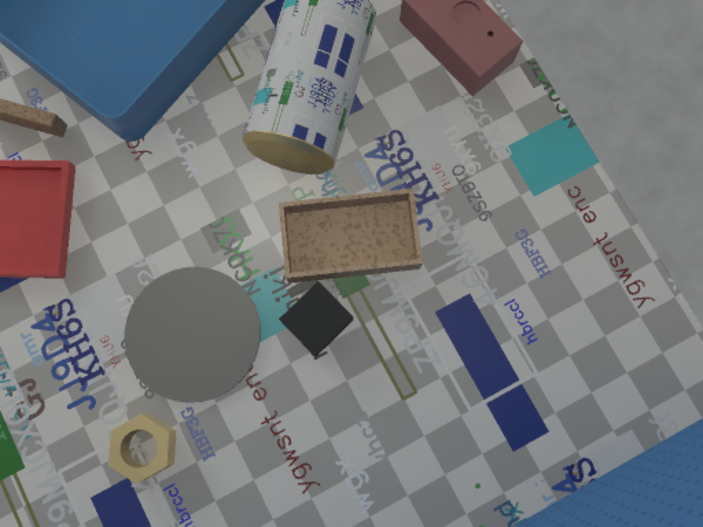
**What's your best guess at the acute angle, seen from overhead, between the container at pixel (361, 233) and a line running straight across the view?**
6°

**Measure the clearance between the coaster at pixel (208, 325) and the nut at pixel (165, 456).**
14mm

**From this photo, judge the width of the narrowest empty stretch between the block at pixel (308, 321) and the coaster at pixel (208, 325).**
15mm

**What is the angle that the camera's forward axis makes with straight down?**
11°

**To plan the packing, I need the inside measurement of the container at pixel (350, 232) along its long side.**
88mm

